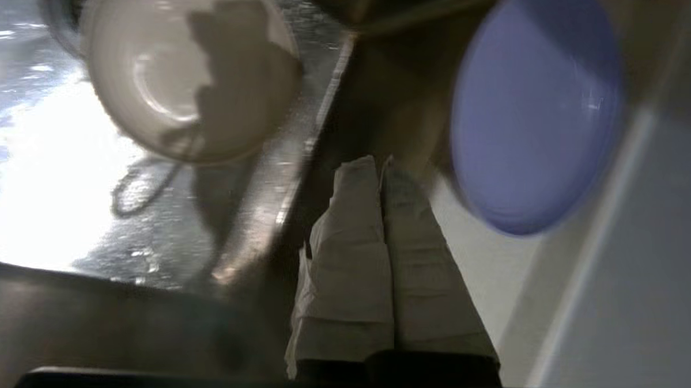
| estimated 3D distance, point column 577, row 44 to point column 131, row 52 | 409 millimeters |
| measured depth of point column 151, row 42 | 357 millimeters |
| point column 304, row 185 distance from lens | 472 millimeters |
| point column 577, row 44 z-depth | 323 millimeters |
| far object point column 278, row 275 vs point column 582, row 34 | point column 278, row 275 |
| point column 199, row 11 z distance from camera | 364 millimeters |
| true distance point column 304, row 185 to point column 199, row 11 | 222 millimeters |
